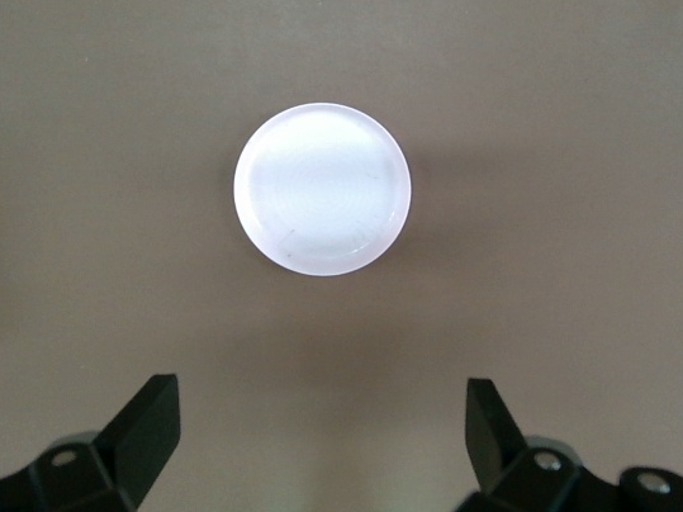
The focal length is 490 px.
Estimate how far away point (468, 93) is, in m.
0.511
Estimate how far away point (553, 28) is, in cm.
49.8
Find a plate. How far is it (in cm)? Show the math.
Location: (323, 189)
Opposite edges: (236, 211), (407, 168)
Size in pixels = √((407 - 236)² + (211 - 168)²) = 176 px
Real size ≈ 18.5 cm
Depth = focal length · real size / size in pixels = 490 · 18.5 / 176 = 51.5 cm
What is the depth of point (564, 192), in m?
0.539
